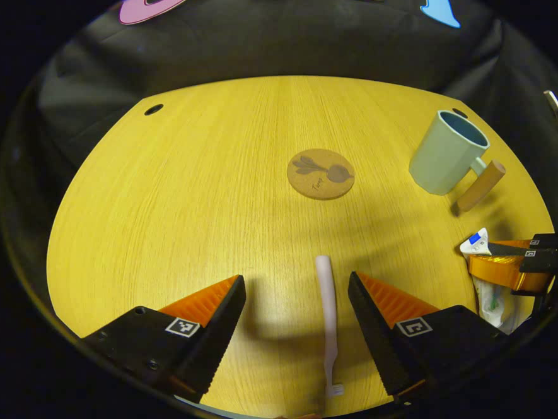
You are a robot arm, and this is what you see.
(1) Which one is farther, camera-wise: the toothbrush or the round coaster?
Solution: round coaster
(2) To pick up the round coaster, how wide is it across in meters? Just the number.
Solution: 0.080
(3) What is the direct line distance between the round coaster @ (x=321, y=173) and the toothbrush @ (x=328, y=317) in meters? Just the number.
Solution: 0.171
